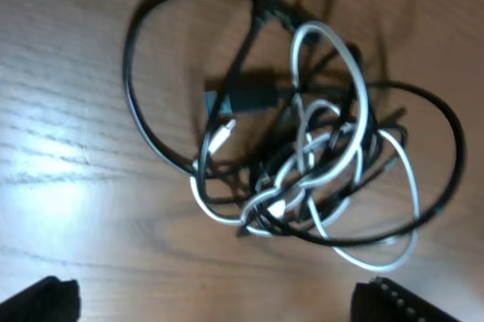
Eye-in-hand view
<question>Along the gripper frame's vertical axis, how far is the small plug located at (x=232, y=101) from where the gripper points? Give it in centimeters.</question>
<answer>up: 2.1</answer>
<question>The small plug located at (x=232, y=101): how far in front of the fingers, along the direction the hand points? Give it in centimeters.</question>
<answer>12.2</answer>
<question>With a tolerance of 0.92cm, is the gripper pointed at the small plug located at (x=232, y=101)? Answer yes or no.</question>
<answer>No.</answer>
